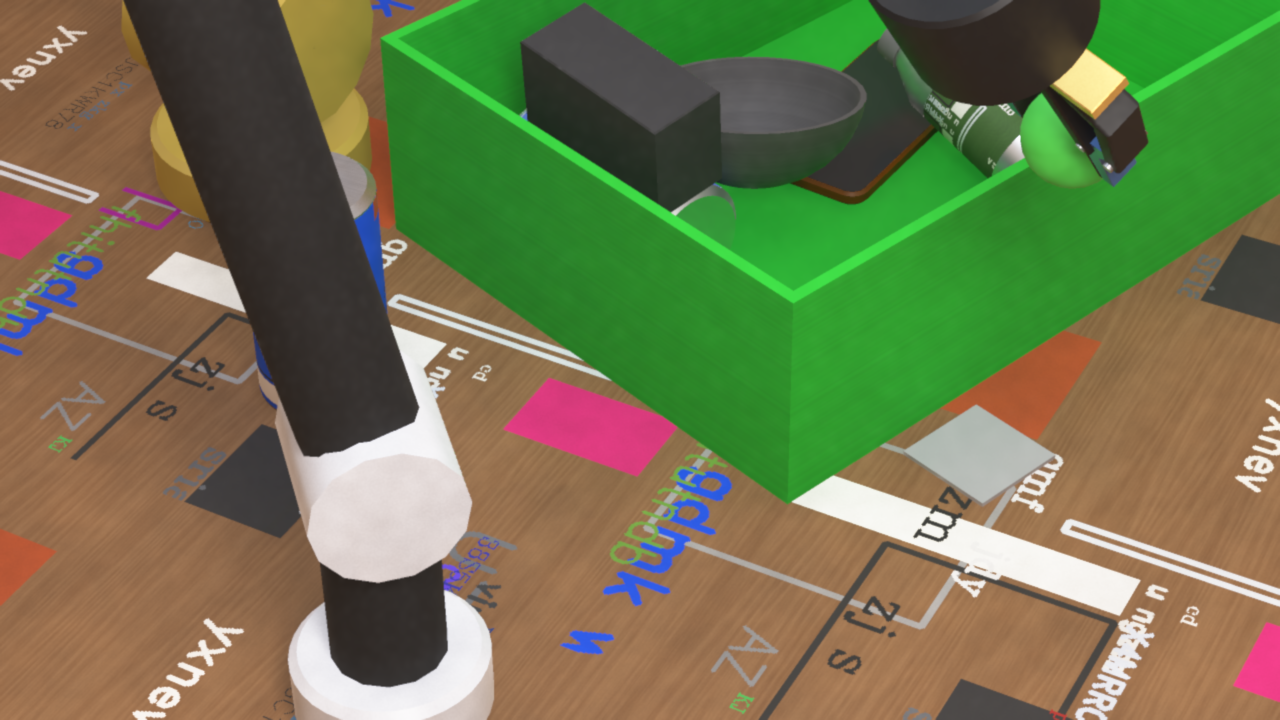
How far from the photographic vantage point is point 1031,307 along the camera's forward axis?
1.384m

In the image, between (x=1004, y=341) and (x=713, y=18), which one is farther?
(x=713, y=18)

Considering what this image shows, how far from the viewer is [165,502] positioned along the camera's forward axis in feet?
4.338

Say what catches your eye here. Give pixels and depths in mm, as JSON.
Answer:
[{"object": "box", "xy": [623, 106], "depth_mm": 1353}]

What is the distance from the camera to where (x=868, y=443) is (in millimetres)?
1339

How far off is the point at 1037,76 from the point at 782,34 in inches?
24.53

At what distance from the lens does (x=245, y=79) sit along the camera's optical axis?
0.976m

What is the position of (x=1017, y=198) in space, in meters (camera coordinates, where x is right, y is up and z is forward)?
(0.180, 0.077, 1.327)

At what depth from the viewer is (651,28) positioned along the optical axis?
5.074 feet

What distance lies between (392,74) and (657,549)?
0.981 ft

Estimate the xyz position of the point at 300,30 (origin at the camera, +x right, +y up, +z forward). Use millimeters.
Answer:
(-175, 170, 1436)

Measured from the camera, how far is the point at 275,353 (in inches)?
41.88

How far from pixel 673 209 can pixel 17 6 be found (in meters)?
0.504

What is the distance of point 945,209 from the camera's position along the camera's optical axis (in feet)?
4.247

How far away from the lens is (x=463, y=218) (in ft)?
4.695

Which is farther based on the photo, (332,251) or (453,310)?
(453,310)

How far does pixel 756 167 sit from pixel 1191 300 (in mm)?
236
